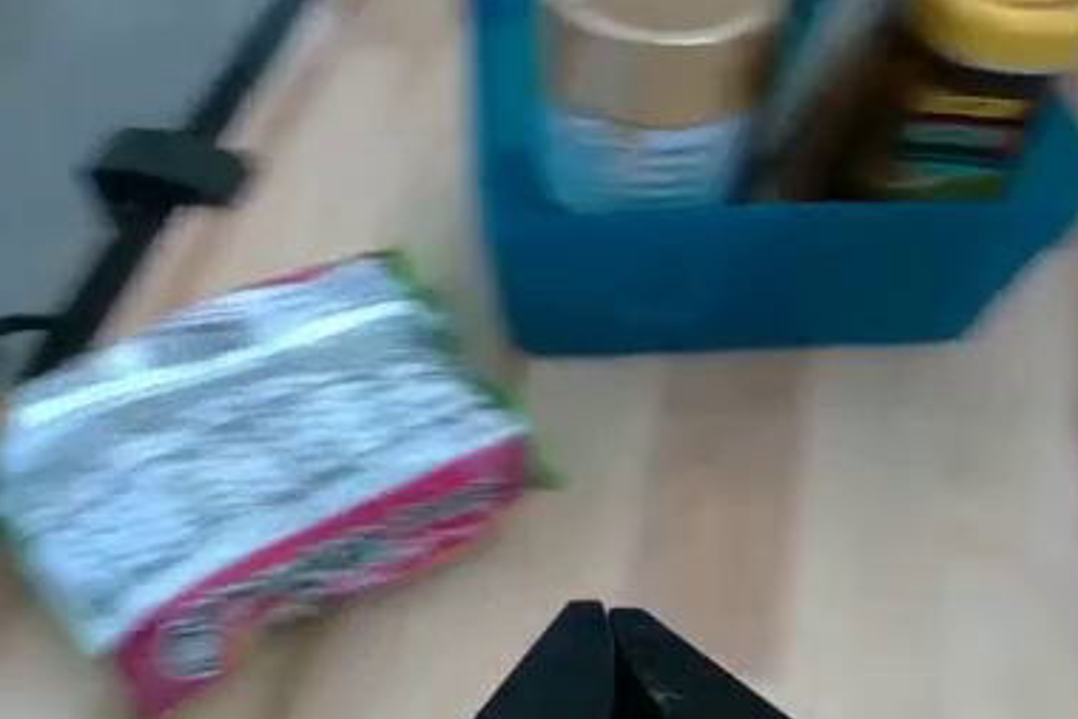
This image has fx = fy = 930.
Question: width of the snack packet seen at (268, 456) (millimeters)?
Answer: 120 millimeters.

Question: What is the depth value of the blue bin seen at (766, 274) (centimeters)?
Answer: 28 centimeters.

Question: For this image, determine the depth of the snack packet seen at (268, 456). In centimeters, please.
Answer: 23 centimeters.

